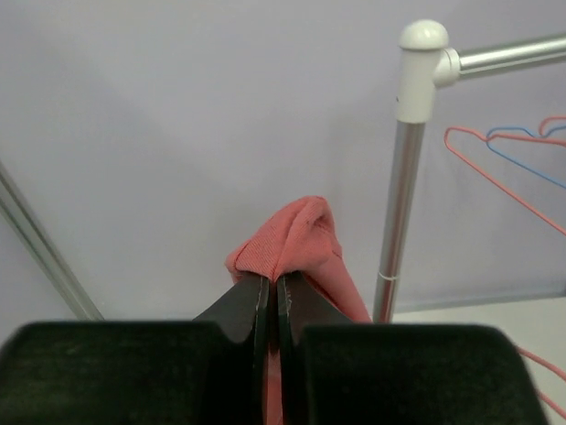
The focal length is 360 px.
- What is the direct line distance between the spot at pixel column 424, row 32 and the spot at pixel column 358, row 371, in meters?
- 0.238 m
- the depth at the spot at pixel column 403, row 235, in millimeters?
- 315 mm
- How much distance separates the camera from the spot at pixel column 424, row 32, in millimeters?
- 218 mm
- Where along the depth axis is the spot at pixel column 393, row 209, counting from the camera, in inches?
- 11.8 in
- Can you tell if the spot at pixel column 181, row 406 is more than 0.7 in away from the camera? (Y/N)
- Y
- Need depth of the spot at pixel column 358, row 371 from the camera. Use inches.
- 1.2 in
